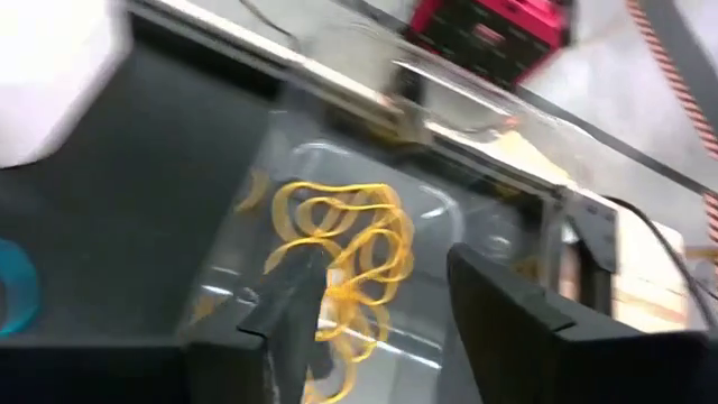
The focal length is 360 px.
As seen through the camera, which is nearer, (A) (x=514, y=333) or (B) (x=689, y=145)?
(A) (x=514, y=333)

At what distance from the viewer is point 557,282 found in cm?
28.4

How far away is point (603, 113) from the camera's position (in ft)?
5.728

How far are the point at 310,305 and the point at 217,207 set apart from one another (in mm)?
172

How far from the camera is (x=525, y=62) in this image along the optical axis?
1352 millimetres

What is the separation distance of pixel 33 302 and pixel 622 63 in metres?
2.480

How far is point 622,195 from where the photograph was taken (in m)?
1.607

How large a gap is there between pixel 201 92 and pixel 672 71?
8.909 ft

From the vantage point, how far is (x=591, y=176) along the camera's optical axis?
158.3 cm

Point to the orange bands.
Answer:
(336, 242)

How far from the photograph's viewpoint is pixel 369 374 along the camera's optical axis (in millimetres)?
229

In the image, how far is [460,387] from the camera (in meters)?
0.246

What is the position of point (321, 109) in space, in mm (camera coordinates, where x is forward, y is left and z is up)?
(277, 27, 68)

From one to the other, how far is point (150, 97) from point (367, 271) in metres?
0.189

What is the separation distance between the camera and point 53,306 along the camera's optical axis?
19.4 centimetres

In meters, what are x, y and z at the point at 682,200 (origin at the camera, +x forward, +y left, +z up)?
(1.737, -1.564, -0.006)

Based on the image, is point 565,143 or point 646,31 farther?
point 646,31

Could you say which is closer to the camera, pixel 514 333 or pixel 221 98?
pixel 514 333
